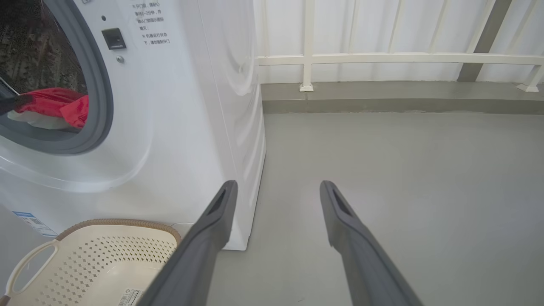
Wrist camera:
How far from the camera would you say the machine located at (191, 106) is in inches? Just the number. 10.5
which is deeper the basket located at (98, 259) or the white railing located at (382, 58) white railing
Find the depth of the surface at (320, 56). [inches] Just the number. 41.3
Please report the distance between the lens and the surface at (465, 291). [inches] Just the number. 16.5
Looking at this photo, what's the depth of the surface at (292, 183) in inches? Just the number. 27.7
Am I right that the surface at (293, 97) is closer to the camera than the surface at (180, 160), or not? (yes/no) No
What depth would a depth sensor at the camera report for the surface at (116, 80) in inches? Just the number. 10.7
